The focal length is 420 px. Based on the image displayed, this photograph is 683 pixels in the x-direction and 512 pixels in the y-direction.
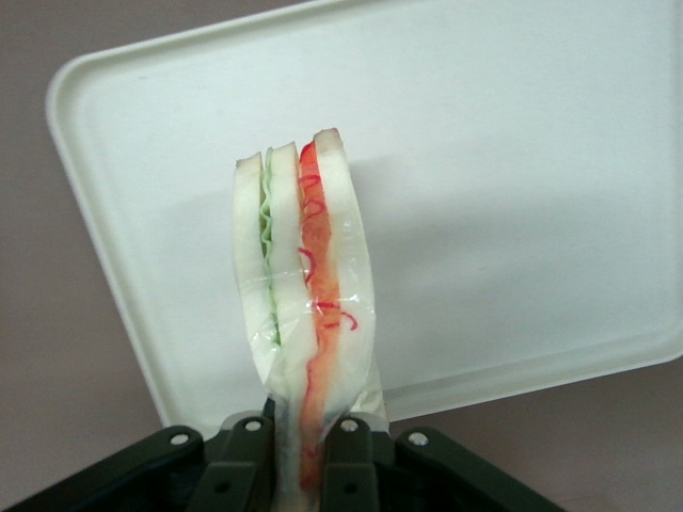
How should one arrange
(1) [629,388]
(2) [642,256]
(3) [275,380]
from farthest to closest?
1. (1) [629,388]
2. (2) [642,256]
3. (3) [275,380]

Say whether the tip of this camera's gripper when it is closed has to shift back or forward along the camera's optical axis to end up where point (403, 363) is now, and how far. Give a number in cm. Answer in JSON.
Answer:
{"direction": "forward", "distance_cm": 12.6}

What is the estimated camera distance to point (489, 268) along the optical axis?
10.82 inches

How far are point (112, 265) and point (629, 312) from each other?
349 millimetres

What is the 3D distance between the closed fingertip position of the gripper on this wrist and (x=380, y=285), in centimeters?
12.3

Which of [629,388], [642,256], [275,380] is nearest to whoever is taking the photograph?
[275,380]

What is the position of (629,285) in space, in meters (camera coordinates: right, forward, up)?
(0.195, 0.281, -0.016)

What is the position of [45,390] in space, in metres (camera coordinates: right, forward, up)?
(-0.210, 0.288, -0.091)

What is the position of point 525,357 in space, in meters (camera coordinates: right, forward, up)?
(0.128, 0.292, -0.068)

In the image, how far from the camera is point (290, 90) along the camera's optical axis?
0.244m

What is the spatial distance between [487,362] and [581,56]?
20.3 centimetres

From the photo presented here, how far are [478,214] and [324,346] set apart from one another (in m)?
0.177

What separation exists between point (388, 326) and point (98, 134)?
217mm

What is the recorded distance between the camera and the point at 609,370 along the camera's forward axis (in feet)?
0.969

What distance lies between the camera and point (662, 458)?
1.039 feet

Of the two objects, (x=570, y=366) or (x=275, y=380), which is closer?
(x=275, y=380)

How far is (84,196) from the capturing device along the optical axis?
254mm

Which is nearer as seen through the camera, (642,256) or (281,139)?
(281,139)

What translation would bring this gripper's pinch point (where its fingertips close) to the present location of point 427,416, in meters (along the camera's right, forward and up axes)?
(0.073, 0.137, -0.061)

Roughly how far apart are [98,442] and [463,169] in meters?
0.319

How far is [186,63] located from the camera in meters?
0.239

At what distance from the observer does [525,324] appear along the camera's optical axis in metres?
0.286

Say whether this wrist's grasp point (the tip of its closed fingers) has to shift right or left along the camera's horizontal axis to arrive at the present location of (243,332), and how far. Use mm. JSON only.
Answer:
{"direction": "left", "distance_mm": 56}

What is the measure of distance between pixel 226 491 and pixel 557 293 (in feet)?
0.854

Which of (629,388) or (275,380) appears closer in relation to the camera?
(275,380)

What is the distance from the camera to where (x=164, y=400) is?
28.9 centimetres

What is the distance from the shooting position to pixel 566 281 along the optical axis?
279 mm
